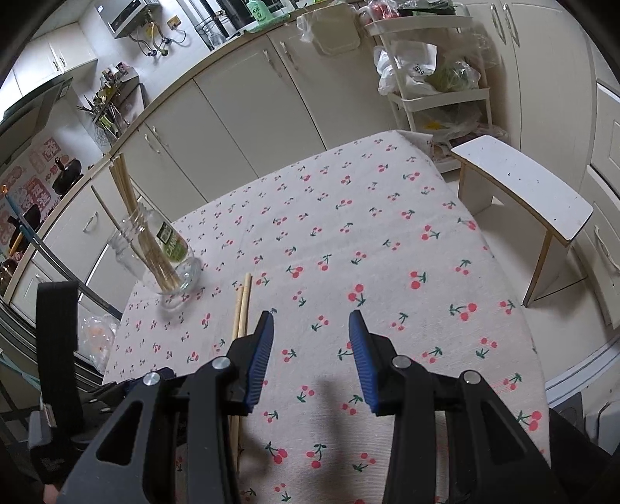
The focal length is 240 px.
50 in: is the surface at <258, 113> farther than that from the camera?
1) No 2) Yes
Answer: 1
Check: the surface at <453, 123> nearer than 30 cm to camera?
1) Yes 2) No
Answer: 2
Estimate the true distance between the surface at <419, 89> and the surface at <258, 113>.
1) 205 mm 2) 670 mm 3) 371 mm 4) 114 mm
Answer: 2
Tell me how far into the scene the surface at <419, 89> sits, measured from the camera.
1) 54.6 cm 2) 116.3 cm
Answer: 1
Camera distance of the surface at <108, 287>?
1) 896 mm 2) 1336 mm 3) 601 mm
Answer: 1
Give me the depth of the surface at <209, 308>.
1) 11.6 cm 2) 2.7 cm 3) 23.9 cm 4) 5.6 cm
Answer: 3
